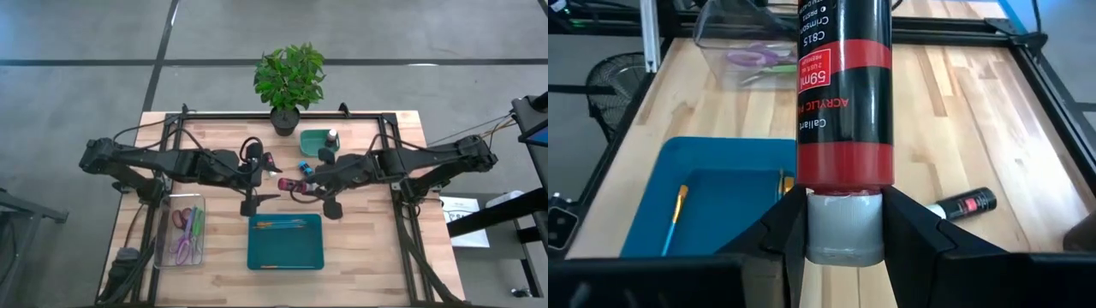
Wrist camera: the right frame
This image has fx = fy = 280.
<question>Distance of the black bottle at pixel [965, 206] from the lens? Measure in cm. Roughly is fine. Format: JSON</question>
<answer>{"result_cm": 36}</answer>
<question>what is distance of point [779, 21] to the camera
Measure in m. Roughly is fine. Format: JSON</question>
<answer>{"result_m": 0.57}</answer>
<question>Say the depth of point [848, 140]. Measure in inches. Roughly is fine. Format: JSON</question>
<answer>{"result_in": 3}</answer>
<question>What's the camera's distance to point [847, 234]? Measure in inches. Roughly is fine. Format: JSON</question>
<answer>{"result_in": 3}</answer>
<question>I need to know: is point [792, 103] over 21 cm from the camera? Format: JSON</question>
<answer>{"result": true}</answer>
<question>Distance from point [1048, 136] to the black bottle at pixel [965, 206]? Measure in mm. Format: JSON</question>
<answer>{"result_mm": 248}</answer>
